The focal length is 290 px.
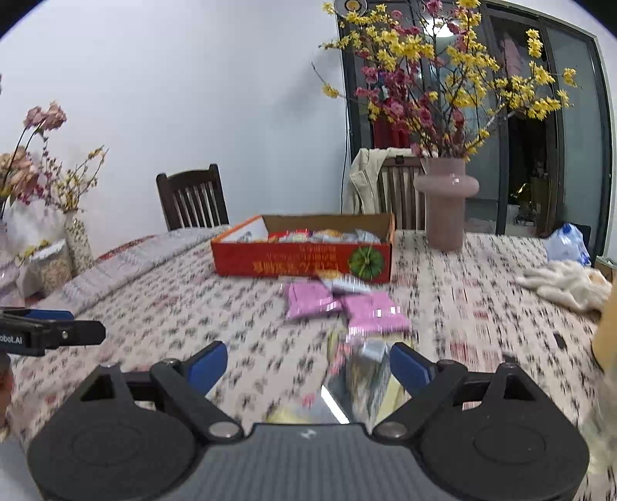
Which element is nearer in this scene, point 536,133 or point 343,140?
point 343,140

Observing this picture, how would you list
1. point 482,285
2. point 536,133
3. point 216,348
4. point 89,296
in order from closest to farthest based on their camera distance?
1. point 216,348
2. point 482,285
3. point 89,296
4. point 536,133

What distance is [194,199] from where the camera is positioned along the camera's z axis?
3.830ft

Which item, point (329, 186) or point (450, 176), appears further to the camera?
point (329, 186)

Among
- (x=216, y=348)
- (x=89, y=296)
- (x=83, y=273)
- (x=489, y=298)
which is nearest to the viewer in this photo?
(x=216, y=348)

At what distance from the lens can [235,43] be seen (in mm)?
1271

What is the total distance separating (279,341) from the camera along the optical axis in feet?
1.057

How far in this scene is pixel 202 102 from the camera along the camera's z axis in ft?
3.755

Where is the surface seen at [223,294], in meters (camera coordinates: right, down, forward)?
(-0.137, 0.026, 0.441)

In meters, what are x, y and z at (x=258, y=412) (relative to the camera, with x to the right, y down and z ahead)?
(-0.044, 0.115, 0.225)

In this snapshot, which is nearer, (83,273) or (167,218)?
(83,273)

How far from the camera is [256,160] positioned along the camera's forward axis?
170.5cm

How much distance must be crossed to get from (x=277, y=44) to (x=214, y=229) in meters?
1.661

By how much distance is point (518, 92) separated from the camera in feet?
1.189

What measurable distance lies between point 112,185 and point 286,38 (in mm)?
1645

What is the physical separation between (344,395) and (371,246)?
252 millimetres

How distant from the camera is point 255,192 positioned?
1.721 meters

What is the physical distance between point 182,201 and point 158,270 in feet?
2.071

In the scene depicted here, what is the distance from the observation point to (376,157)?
1202 mm

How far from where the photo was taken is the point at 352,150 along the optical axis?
70.06 inches

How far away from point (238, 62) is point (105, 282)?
157.4 centimetres

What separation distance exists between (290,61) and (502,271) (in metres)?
1.944

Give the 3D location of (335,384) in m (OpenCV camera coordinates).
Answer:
(0.020, 0.084, 0.217)
